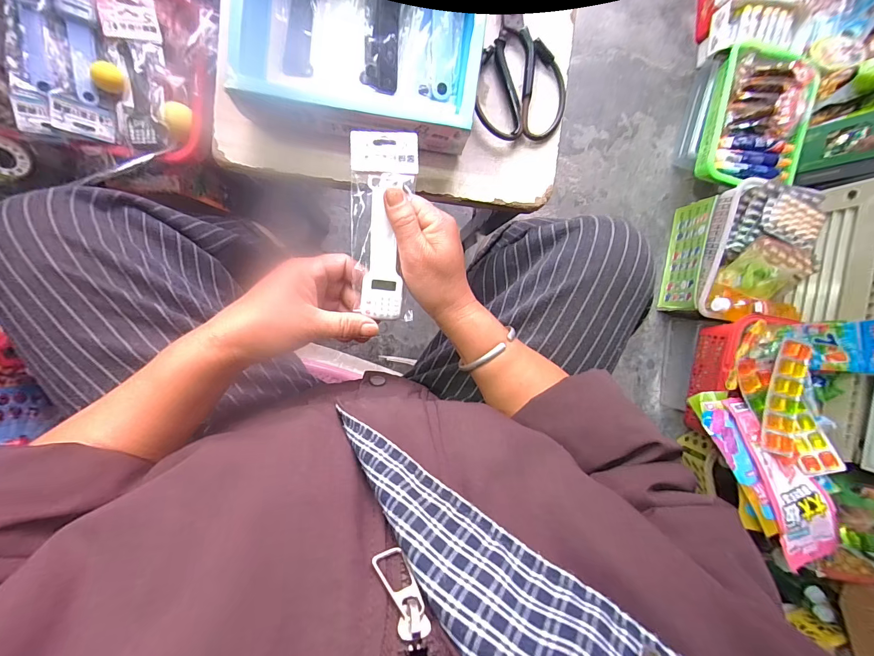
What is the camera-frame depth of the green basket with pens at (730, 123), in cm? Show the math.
Edge pixels: (769, 44), (733, 186)
True size across the view: about 29.9 cm
Size in the image = sqrt((769 - 733)^2 + (186 - 44)^2) = 146 px
Focal length: about 370 px
Distance from the camera = focal length * true size / size in the image = 370 * 29.9 / 146 = 75.8 cm
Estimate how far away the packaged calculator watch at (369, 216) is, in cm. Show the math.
Edge pixels: (383, 132), (383, 320)
True size across the view: about 15.8 cm
Size in the image = 320 - 132 = 188 px
Distance from the camera = focal length * true size / size in the image = 370 * 15.8 / 188 = 31.1 cm
